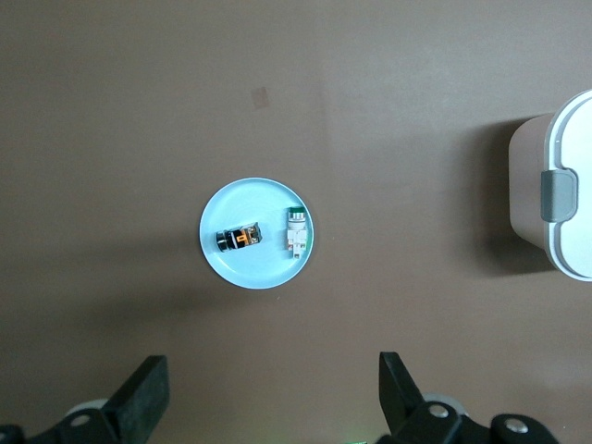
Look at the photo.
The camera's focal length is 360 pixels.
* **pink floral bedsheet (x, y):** No pink floral bedsheet visible
